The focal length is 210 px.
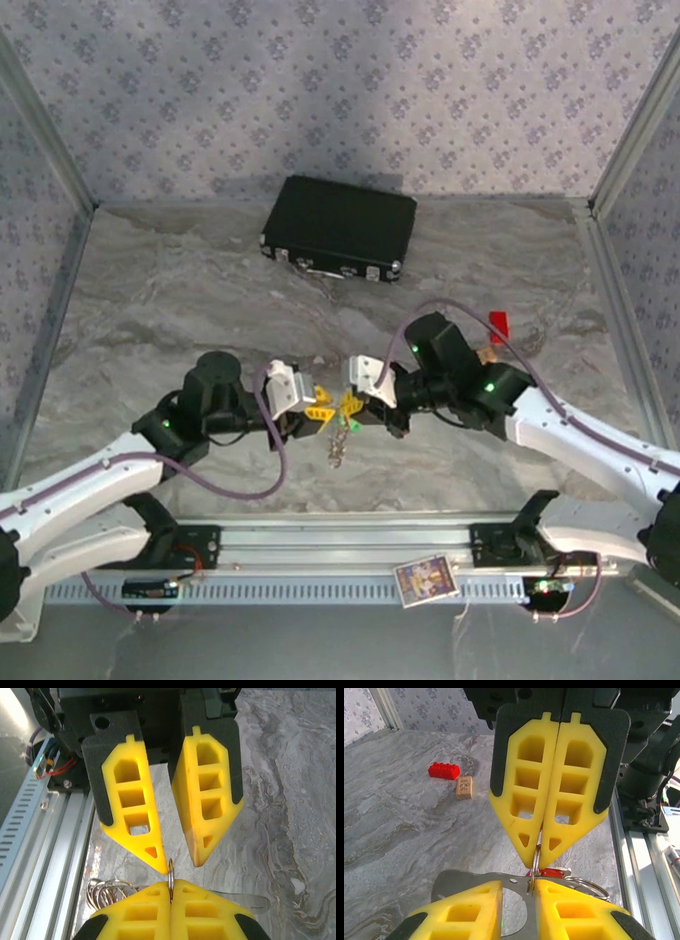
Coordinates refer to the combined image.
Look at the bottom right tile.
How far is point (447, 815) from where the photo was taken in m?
0.38

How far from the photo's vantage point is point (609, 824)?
35.6 centimetres

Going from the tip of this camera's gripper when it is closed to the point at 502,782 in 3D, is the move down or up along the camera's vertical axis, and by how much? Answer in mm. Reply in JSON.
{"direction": "up", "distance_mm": 49}

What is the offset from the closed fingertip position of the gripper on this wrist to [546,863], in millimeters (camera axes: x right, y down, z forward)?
(13, -13, -1)

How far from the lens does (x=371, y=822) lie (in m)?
0.38

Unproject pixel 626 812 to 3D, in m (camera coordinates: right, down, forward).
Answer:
(0.200, -0.004, 0.365)

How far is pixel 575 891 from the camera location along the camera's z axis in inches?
3.02

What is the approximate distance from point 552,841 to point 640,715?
0.08m

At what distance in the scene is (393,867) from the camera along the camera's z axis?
306mm

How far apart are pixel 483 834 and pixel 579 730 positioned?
28.6 centimetres

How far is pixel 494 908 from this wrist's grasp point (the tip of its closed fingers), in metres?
0.03

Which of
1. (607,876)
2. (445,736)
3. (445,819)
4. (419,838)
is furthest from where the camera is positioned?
(445,736)

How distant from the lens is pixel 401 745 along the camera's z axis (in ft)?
1.96

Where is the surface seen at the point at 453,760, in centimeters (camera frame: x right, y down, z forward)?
(-15.6, -13.7, 52.5)

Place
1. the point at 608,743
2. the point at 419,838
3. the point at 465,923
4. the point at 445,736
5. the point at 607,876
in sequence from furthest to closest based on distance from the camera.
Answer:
the point at 445,736
the point at 419,838
the point at 607,876
the point at 608,743
the point at 465,923

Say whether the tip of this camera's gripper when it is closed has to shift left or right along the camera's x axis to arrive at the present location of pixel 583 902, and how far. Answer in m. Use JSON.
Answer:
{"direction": "right", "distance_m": 0.022}

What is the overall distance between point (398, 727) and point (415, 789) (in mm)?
477

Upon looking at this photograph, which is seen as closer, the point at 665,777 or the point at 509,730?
the point at 509,730

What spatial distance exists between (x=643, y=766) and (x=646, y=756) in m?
0.03

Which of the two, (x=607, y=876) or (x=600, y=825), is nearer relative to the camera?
(x=607, y=876)

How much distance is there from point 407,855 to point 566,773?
31.4 centimetres

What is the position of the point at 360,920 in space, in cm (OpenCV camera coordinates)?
(-19.2, 13.2, 25.4)

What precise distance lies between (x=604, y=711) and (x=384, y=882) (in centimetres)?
33.4

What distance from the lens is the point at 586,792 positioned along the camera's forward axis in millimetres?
84

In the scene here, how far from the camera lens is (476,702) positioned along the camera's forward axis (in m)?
0.11

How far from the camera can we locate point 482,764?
507mm
